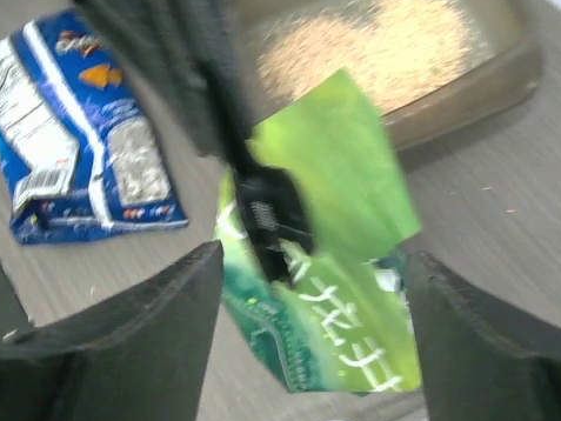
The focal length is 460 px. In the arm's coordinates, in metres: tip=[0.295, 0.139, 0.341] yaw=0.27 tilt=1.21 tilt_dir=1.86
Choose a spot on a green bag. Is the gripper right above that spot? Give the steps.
Green bag: pixel (334, 334)
Spot straight below the gripper: (314, 261)
Gap right in the image ~ 0.007 m
Gap up in the image ~ -0.015 m
Image right, in the arm's axes = (cos(yaw), sin(yaw)) = (cos(0.27), sin(0.27)) = (0.964, 0.267)
Image up, in the arm's axes = (-sin(yaw), cos(yaw)) = (-0.267, 0.964)
Move = gap right * image right + gap up * image up = 0.007 * (0.964, 0.267) + (-0.015) * (-0.267, 0.964) = (0.011, -0.013) m
Goal = tip + move = (0.295, 0.139) + (0.011, -0.013) = (0.306, 0.126) m
Length of the move = sqrt(0.011**2 + (-0.013)**2) = 0.017 m
Lined up (within 0.02 m)? 0.017 < 0.02, so yes
